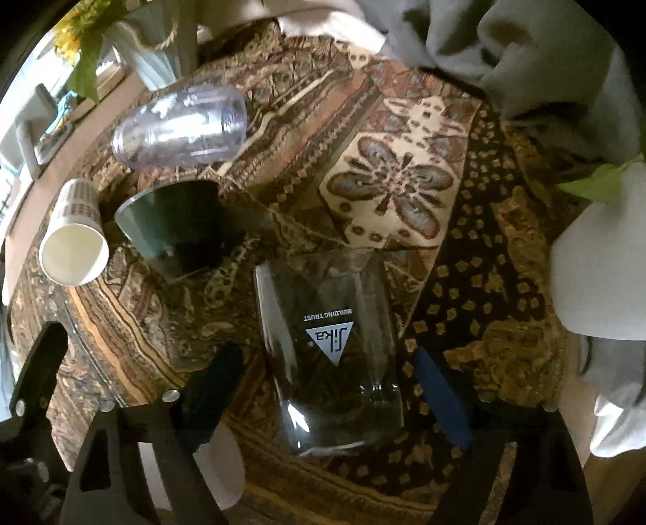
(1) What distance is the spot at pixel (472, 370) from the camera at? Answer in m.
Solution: 0.148 metres
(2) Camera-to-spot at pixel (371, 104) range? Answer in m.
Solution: 0.214 metres
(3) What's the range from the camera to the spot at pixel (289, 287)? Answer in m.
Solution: 0.106 metres
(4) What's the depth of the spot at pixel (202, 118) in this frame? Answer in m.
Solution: 0.137 metres
